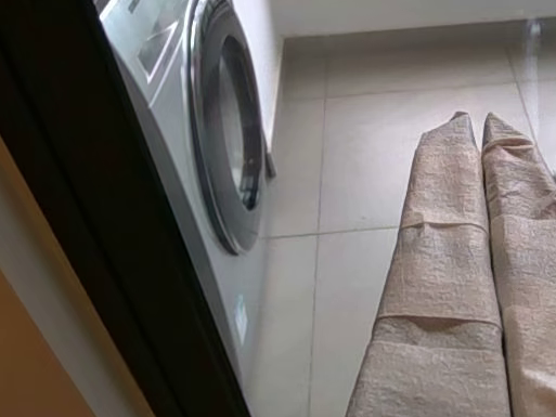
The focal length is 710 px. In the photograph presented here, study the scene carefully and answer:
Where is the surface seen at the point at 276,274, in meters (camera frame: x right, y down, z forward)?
(0.006, 0.147, 1.611)

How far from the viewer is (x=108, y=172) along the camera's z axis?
0.693 meters

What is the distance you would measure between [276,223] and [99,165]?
1052 millimetres

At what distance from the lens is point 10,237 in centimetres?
67.3

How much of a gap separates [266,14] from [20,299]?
4.845ft

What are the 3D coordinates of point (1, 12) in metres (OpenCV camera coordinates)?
(-0.206, -0.151, 0.589)

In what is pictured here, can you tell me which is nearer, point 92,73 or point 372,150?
point 92,73

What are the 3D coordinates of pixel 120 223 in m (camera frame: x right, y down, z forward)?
(-0.147, 0.015, 0.735)

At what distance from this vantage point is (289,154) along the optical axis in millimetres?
1883

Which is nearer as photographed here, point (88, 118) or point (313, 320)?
point (88, 118)

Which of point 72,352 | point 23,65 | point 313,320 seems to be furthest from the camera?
point 313,320

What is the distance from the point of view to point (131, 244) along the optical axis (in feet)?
2.477

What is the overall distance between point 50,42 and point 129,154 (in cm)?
12.1

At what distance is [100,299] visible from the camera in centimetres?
79.9

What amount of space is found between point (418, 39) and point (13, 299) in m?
1.676

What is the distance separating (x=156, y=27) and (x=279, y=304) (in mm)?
723

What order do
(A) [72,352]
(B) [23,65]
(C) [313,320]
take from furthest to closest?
(C) [313,320] > (A) [72,352] > (B) [23,65]

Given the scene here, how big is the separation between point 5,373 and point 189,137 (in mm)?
439

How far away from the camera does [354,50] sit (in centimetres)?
214.0

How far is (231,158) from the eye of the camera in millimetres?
1331

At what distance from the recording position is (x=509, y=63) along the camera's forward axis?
1.969 meters

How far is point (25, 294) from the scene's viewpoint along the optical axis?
0.695 m
